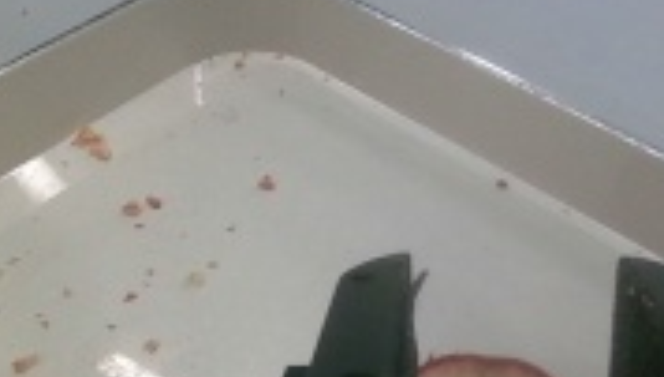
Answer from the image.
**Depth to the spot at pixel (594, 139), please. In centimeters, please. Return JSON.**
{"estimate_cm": 15.0}

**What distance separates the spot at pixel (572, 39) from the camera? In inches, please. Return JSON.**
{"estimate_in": 7.9}

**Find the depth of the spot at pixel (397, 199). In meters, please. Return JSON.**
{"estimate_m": 0.162}

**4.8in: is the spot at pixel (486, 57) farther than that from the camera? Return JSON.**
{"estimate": true}

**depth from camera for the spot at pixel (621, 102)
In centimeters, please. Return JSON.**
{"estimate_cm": 18.2}

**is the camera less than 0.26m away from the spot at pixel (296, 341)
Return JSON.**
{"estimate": true}

